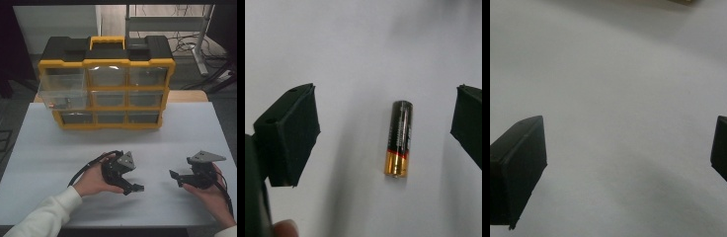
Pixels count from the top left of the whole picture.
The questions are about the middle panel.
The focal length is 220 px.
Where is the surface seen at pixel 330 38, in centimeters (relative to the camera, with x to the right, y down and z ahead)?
(-2.6, -6.4, 17.4)

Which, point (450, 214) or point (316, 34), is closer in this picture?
point (450, 214)

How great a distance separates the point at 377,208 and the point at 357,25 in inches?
5.64

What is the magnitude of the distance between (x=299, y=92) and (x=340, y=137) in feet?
0.175

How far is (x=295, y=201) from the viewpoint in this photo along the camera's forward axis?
5.20 inches

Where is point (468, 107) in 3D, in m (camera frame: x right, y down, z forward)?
(0.050, -0.005, 0.099)

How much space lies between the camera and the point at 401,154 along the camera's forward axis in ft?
0.429

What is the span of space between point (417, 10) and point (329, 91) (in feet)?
0.360

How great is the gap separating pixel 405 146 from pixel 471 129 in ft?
0.147

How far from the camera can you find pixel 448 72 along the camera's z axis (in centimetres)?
16.8

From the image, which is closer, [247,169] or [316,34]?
[247,169]

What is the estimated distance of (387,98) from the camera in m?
0.158

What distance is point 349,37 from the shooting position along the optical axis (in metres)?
0.176

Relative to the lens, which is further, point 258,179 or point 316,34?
point 316,34

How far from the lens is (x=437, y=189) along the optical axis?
0.449ft

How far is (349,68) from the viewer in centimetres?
16.5

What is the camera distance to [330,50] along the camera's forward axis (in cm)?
17.0

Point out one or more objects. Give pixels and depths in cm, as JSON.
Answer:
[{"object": "small battery", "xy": [399, 138], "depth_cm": 13.3}]
